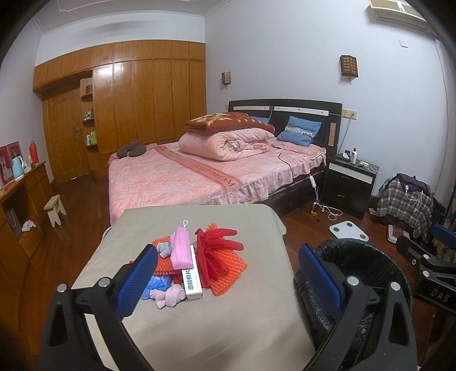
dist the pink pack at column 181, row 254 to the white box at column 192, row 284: 2.4 inches
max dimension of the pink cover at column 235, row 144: 31.7 inches
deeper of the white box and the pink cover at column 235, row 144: The pink cover
